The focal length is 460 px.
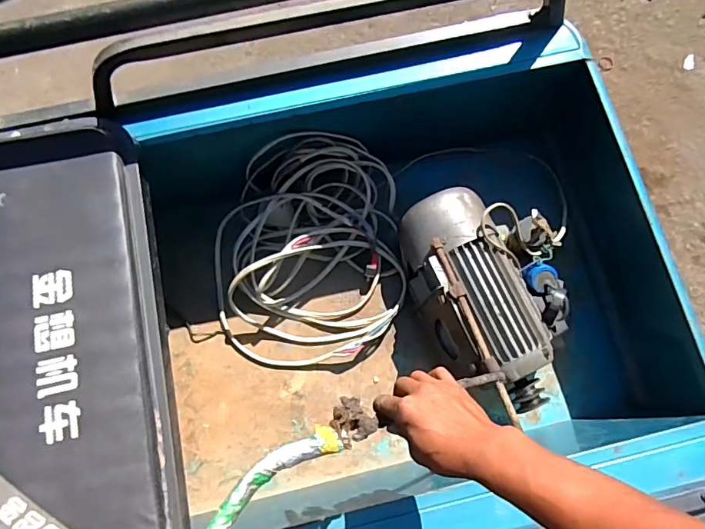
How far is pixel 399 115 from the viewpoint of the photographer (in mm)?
954

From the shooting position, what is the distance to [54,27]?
570 mm

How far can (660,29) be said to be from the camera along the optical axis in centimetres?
125.0

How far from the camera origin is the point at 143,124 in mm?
719

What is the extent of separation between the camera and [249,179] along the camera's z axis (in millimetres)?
842

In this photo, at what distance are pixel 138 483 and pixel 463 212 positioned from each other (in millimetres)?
603

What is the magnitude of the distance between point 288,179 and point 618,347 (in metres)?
0.68

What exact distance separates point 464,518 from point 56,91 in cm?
159.4

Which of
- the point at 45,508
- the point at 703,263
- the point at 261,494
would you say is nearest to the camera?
the point at 45,508

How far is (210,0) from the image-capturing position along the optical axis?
1.935 ft

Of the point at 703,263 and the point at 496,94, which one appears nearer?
the point at 496,94

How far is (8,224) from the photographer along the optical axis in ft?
2.13

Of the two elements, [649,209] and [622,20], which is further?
[622,20]

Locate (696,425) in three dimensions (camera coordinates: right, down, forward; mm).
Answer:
(474, 222, 611)

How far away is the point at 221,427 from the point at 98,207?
0.44m

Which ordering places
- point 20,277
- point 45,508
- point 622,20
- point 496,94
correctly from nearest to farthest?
1. point 45,508
2. point 20,277
3. point 496,94
4. point 622,20

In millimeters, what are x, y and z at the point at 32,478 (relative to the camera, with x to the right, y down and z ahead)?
(-378, 254, 574)

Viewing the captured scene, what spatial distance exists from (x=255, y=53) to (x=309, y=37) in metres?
0.17

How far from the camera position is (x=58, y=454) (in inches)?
22.91

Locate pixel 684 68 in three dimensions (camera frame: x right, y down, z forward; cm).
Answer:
(90.8, -53.4, 121.3)

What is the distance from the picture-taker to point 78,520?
0.57 meters

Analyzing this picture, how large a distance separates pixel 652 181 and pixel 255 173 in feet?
3.41

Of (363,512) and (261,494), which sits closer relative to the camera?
(363,512)
